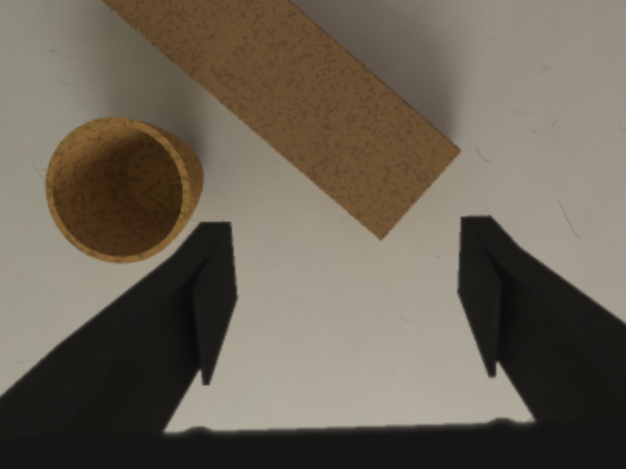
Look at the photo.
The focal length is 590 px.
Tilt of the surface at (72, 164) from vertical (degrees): 8
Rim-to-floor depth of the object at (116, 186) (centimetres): 6.0
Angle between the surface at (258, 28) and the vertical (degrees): 90
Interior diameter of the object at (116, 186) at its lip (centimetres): 6.7
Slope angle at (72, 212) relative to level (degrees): 82
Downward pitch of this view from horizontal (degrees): 76
